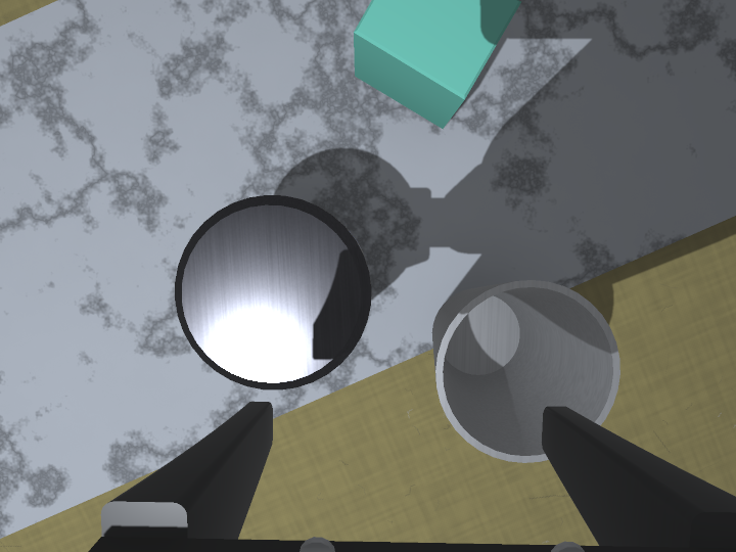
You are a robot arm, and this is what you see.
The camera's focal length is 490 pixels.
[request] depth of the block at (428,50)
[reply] 0.224 meters
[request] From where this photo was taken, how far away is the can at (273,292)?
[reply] 0.182 meters
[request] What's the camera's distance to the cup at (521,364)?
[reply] 0.281 meters
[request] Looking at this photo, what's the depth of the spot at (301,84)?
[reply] 0.284 meters
